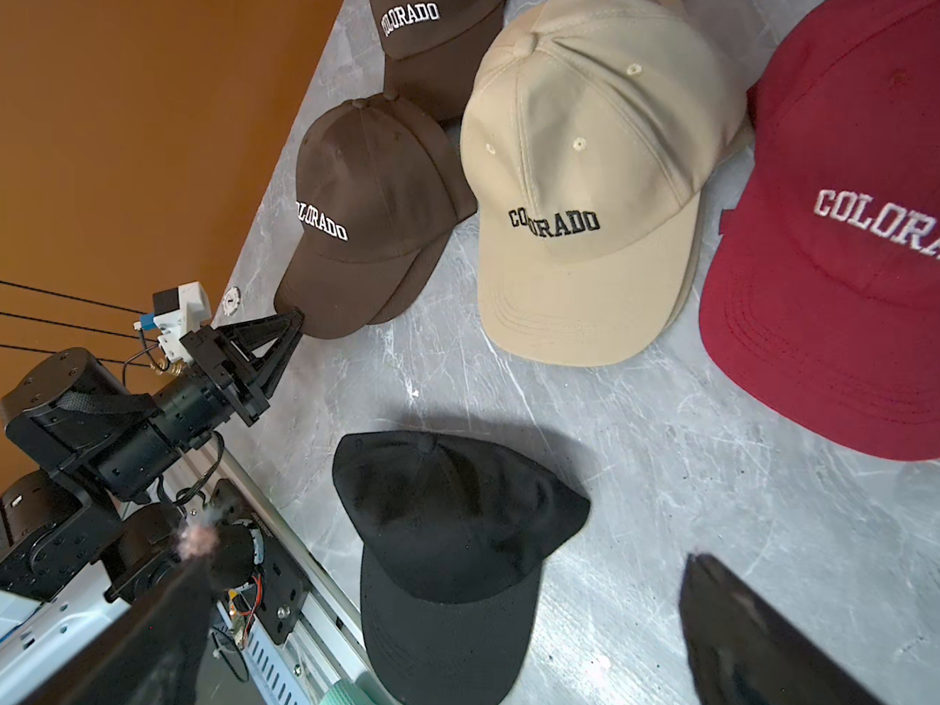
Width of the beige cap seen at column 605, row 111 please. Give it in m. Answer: 0.180m
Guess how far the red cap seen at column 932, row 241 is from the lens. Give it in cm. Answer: 22.3cm
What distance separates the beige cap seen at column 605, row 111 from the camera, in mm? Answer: 307mm
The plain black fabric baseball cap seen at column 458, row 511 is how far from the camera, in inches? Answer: 13.4in
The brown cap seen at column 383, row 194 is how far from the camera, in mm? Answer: 432mm
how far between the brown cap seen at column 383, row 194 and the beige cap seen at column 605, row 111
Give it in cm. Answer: 20.3cm
